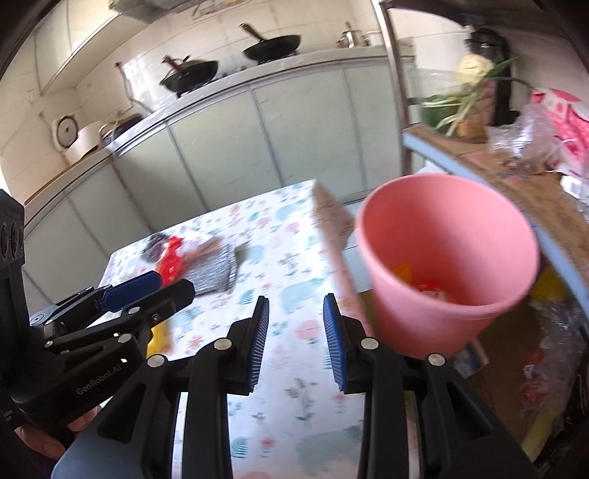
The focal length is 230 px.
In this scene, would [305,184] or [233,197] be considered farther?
[233,197]

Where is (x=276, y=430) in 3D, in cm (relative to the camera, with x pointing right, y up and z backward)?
(-1.5, -14.9, -13.6)

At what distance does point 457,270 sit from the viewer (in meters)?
0.316

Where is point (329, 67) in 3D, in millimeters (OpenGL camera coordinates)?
(145, 730, -725)

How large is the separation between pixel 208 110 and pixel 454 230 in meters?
0.961

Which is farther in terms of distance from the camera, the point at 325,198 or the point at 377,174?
the point at 377,174

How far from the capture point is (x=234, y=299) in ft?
0.866

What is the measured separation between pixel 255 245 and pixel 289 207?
3.63 inches

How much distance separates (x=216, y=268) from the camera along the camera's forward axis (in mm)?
303

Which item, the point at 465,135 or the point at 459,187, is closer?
the point at 459,187

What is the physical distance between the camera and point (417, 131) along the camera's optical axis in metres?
0.430

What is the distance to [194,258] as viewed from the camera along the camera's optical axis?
0.336m

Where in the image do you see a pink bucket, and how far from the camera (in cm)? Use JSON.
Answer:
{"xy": [442, 258], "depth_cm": 33.4}

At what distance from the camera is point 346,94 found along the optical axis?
2.648 feet

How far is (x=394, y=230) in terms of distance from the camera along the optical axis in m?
0.314

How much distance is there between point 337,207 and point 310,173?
2.136 ft

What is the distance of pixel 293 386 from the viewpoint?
16.5 cm

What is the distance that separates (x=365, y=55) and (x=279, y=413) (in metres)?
1.124
